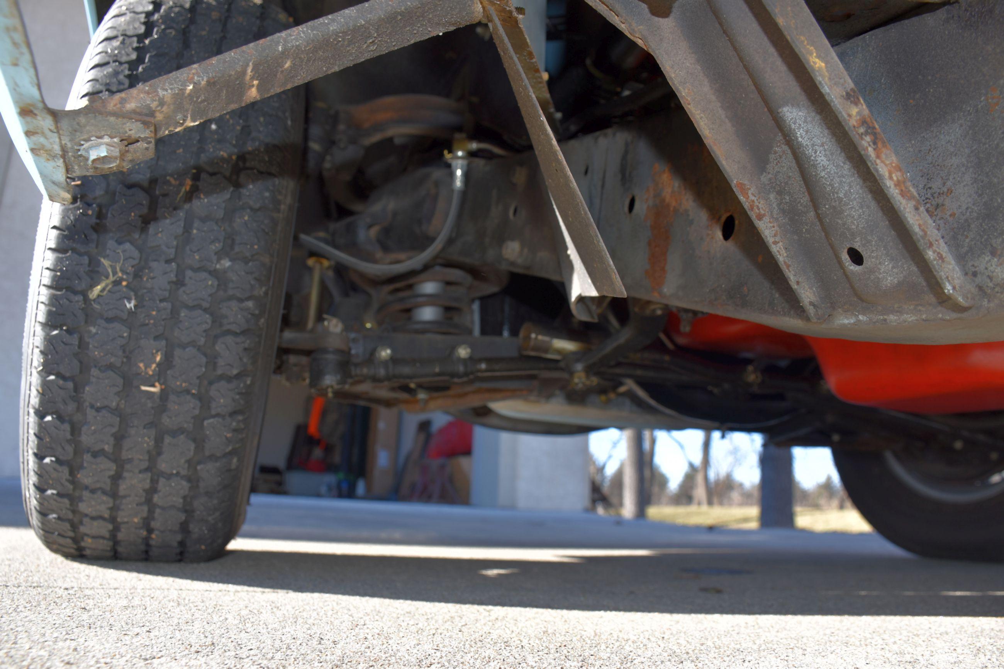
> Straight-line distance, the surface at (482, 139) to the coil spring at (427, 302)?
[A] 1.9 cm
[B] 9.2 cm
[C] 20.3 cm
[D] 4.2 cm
C
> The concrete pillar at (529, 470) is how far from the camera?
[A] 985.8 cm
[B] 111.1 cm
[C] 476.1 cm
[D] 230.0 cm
C
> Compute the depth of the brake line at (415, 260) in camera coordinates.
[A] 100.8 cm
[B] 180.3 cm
A
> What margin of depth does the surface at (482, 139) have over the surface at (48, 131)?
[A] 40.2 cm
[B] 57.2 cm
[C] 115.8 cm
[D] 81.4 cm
A
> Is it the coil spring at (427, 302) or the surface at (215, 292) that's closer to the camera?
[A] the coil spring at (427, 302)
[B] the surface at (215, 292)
B
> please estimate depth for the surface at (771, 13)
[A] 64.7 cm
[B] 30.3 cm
A
